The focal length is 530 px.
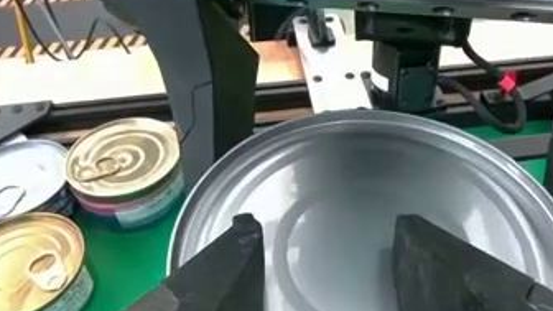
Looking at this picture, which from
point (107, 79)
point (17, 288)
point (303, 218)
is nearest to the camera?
point (303, 218)

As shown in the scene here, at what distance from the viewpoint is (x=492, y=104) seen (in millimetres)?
378

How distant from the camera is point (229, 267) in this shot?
0.265 ft

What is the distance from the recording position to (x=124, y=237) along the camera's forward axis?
1.087ft

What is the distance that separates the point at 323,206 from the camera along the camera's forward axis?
115 mm

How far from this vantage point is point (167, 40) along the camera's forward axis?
126 millimetres

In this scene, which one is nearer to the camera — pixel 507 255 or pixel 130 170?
pixel 507 255

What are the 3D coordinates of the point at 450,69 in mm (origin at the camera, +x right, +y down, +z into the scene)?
(140, -69, 426)

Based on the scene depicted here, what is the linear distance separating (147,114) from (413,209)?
303 mm

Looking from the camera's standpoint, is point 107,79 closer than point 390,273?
No

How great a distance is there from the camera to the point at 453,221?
0.358 ft

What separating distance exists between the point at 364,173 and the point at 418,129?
0.016 metres

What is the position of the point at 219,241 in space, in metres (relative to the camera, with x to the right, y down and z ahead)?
(-0.010, 0.015, 0.092)

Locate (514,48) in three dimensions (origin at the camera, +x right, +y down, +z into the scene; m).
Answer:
(0.193, -0.087, 0.427)

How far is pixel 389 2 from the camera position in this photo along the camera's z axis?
131 mm

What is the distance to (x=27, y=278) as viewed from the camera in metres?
0.285

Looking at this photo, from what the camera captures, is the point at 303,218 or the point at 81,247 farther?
the point at 81,247

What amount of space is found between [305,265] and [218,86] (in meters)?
0.054

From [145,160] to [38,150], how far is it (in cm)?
8.2

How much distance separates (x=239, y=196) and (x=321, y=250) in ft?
0.072

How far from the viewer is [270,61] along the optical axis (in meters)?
0.432

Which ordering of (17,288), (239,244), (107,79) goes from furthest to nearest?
(107,79) → (17,288) → (239,244)

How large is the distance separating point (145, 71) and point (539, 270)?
0.353 meters
